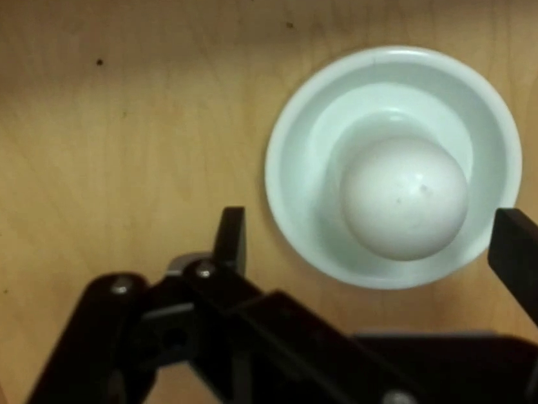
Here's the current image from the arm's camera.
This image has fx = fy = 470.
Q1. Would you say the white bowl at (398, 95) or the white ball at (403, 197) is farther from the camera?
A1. The white bowl

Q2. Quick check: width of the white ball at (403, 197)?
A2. 4.2 centimetres

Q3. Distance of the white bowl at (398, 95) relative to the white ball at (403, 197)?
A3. 6.0 centimetres

